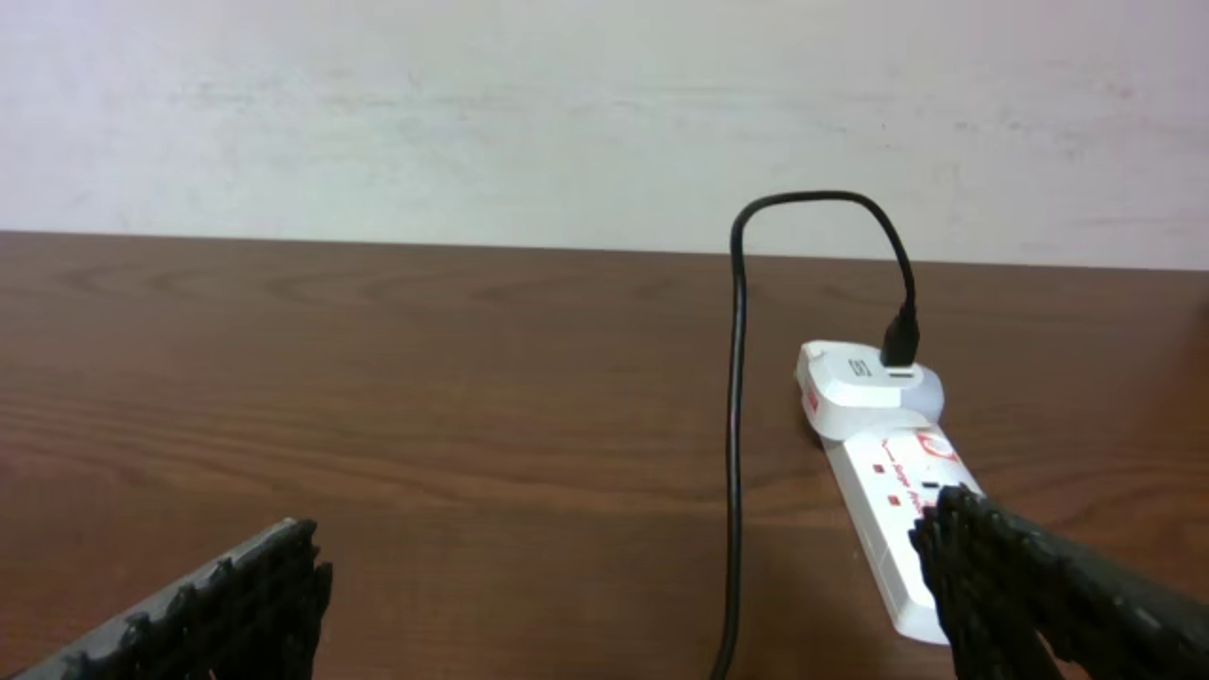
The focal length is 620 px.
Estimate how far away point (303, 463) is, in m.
0.351
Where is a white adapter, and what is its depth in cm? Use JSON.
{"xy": [871, 405], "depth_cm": 32.0}
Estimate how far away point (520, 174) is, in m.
0.591
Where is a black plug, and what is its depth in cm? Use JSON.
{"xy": [900, 342], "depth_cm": 33.2}
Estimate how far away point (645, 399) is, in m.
0.405
